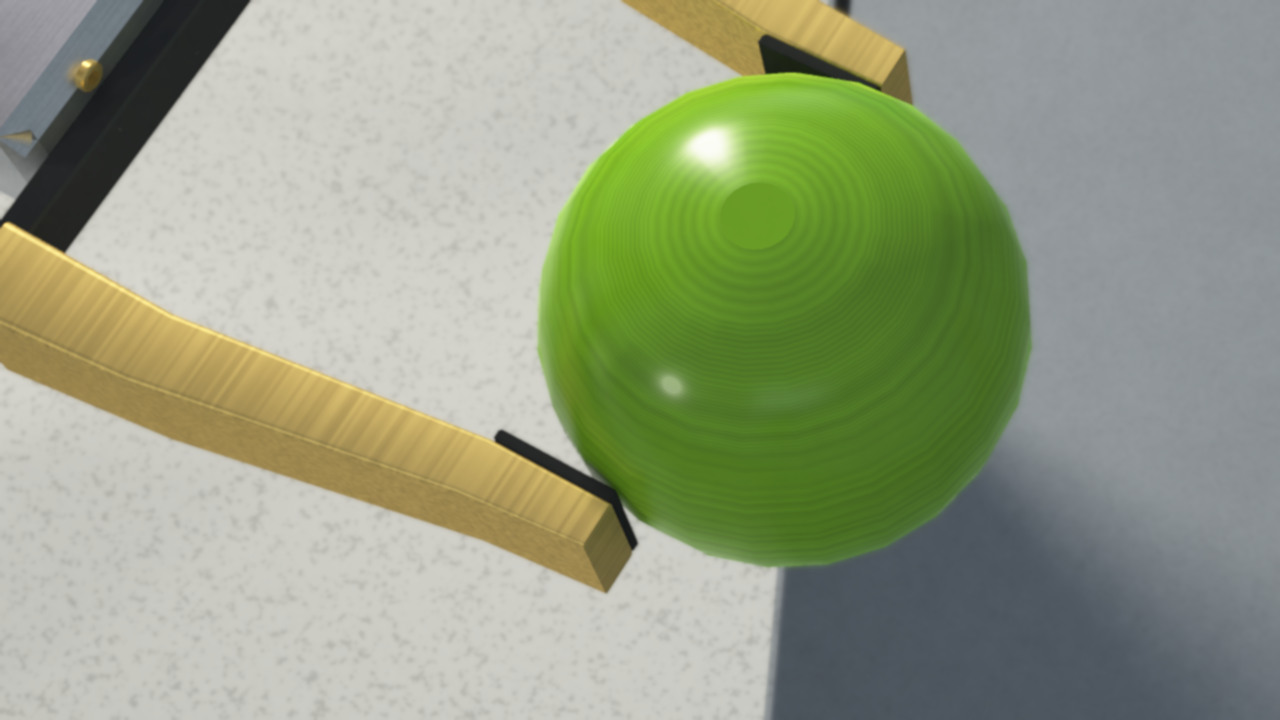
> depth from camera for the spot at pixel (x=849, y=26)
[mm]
The camera depth at the spot at pixel (x=849, y=26) is 415 mm.
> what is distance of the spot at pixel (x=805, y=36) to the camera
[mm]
The spot at pixel (x=805, y=36) lies at roughly 416 mm from the camera.
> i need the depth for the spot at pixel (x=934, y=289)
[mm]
The camera's distance to the spot at pixel (x=934, y=289) comes out to 374 mm.
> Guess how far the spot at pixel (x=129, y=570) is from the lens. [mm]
Seen from the camera, the spot at pixel (x=129, y=570) lies at a depth of 750 mm.
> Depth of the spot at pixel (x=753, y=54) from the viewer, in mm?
The distance between the lens and the spot at pixel (x=753, y=54) is 427 mm.
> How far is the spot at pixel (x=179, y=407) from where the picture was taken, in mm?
The camera sees the spot at pixel (x=179, y=407) at a depth of 410 mm.
